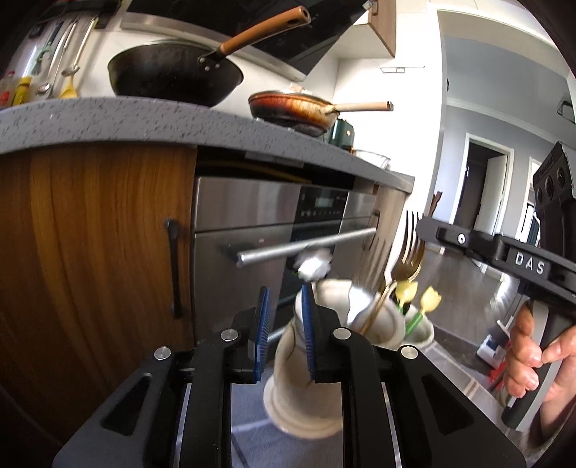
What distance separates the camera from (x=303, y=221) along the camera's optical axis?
452 mm

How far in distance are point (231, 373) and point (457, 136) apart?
3.93 metres

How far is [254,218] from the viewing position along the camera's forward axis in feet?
1.16

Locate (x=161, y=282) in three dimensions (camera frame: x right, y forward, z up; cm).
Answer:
(-17.4, 26.5, -6.1)

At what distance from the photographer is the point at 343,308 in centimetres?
17.1

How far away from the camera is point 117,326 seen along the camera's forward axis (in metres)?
0.23

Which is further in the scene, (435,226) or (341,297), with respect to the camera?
(341,297)

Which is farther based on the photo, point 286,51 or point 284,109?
point 286,51

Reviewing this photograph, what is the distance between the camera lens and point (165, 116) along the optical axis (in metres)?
0.17

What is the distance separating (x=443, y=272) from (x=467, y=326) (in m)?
1.15

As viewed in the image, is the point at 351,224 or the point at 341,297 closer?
the point at 341,297

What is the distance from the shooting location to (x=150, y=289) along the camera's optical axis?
0.838 ft

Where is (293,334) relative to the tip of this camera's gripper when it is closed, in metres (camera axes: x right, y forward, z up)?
(0.005, 0.019, -0.035)

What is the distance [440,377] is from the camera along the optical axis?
1.97 inches

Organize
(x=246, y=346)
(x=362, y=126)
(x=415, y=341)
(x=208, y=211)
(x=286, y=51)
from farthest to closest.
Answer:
(x=362, y=126)
(x=286, y=51)
(x=208, y=211)
(x=415, y=341)
(x=246, y=346)

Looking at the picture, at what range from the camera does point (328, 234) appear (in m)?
0.54

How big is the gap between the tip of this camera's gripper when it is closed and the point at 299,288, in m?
0.41

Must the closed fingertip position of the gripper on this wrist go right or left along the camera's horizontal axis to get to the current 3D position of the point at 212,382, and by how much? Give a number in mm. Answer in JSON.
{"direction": "left", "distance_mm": 23}

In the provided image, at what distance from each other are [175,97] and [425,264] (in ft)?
9.43

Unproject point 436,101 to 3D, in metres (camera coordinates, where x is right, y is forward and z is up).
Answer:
(0.746, 0.771, 0.686)

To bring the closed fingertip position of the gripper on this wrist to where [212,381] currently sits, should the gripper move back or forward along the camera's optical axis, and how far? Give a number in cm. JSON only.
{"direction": "back", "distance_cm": 7.6}

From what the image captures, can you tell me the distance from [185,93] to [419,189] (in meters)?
1.05

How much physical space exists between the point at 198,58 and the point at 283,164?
1.035 feet

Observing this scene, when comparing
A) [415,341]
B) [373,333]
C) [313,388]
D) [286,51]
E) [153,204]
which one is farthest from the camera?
[286,51]

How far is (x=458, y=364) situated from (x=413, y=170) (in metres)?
0.95

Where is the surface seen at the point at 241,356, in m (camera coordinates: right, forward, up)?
(-0.017, 0.071, -0.043)

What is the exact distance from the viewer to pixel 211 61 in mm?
306
